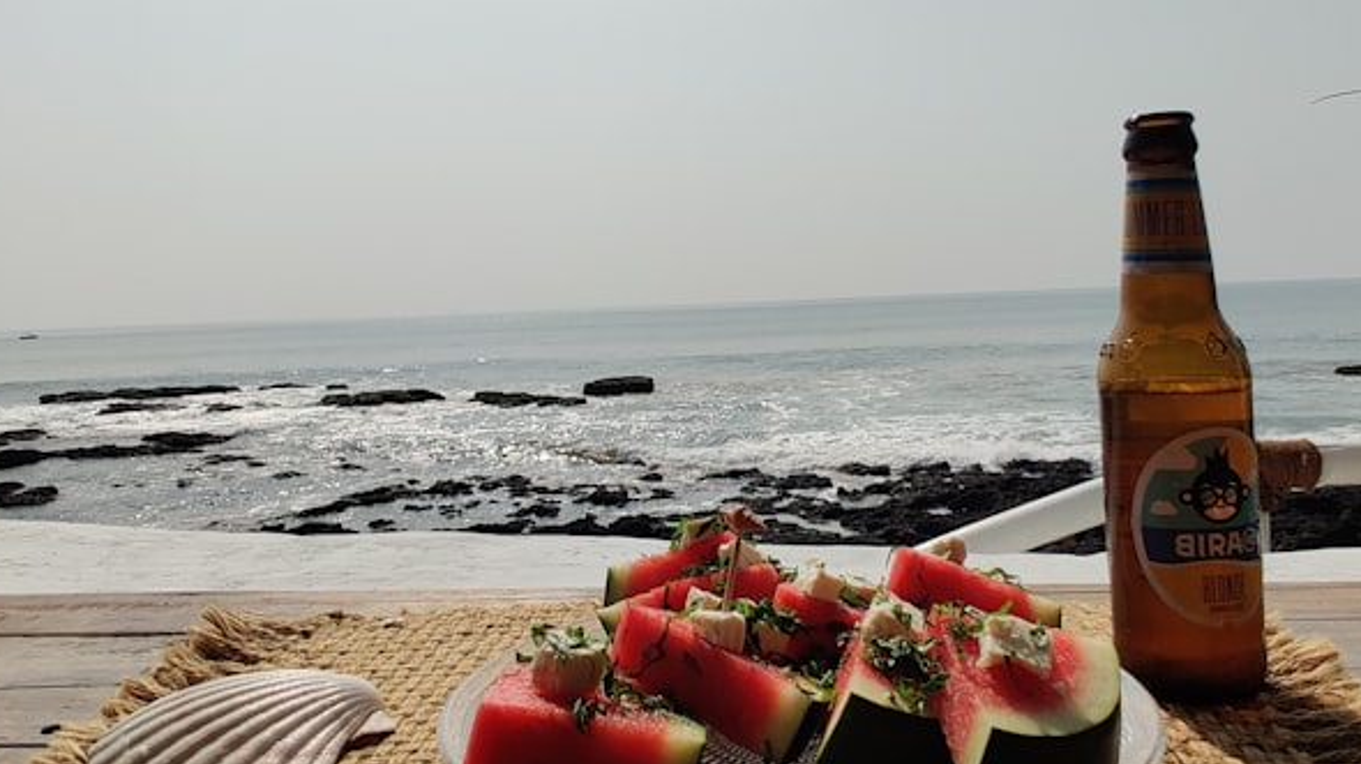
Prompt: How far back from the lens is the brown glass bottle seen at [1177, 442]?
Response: 20.4 inches

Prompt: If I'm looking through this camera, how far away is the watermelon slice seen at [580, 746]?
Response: 17.3 inches

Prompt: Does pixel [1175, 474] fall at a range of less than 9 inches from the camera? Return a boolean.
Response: False

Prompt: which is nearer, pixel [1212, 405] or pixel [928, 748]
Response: Pixel [928, 748]

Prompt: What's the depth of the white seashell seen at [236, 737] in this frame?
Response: 20.4 inches

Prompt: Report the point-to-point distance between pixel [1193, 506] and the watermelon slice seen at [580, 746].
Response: 9.0 inches

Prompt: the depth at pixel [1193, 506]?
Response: 20.4 inches

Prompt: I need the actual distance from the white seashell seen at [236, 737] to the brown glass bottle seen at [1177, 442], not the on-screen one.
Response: 13.5 inches

